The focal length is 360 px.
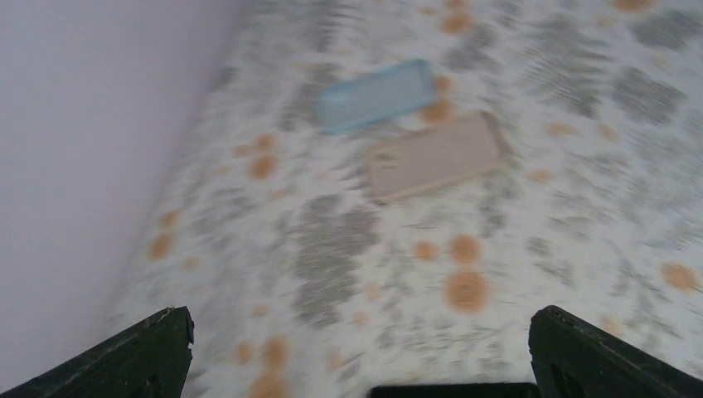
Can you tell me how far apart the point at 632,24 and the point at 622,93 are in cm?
9.6

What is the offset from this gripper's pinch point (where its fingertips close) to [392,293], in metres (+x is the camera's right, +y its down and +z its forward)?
(0.037, 0.060, 0.259)

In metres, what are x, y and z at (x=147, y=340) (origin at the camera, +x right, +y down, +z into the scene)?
(-0.044, 0.030, 0.076)

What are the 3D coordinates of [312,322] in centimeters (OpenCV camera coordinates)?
(-4.2, 12.8, 37.1)

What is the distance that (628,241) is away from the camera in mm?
304

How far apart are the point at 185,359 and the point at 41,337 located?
0.459 meters

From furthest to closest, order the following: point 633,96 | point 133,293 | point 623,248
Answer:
1. point 133,293
2. point 633,96
3. point 623,248

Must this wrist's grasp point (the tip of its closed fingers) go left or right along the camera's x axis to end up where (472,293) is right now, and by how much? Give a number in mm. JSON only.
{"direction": "right", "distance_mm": 108}

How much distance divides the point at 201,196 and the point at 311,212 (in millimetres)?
184

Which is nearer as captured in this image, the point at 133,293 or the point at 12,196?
the point at 12,196

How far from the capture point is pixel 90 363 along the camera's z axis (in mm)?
63

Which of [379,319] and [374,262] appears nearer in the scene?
[379,319]

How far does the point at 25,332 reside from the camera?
393 mm

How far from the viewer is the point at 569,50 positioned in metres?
0.405

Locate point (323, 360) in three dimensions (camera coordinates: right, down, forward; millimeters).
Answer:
(-29, 159, 350)

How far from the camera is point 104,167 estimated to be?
46.2 centimetres

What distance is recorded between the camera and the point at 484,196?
0.365m

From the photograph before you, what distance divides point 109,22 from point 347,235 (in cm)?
41.1

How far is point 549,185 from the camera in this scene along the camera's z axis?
0.348m

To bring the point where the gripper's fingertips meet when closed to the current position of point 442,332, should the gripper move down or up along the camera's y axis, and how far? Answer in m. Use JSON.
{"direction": "down", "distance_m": 0.088}

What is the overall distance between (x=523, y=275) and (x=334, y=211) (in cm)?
20.8

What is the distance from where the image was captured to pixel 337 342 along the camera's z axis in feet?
1.154

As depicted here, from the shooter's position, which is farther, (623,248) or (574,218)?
(574,218)

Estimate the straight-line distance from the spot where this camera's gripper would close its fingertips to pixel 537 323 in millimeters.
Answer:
45

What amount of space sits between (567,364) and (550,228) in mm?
287

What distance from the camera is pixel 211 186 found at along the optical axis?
50.8 cm

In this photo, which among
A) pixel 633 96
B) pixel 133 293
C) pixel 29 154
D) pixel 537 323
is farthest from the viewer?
pixel 133 293
